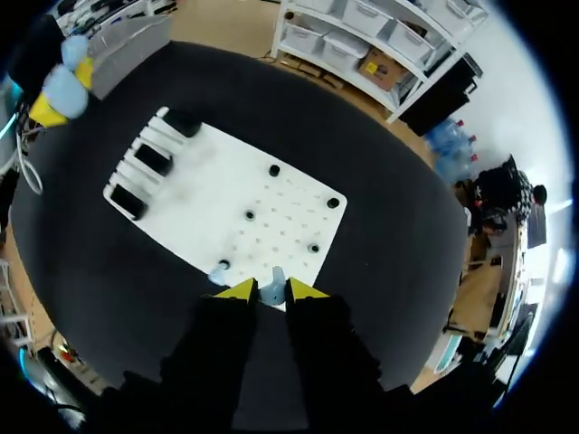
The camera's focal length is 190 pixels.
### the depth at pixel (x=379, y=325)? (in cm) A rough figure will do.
approximately 22 centimeters

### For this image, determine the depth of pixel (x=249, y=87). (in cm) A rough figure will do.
approximately 26 centimeters

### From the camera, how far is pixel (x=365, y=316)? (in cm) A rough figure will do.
approximately 22 centimeters

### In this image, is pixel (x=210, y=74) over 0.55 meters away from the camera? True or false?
false

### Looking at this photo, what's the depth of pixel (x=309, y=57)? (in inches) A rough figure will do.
approximately 44 inches

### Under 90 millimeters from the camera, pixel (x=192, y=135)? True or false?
false

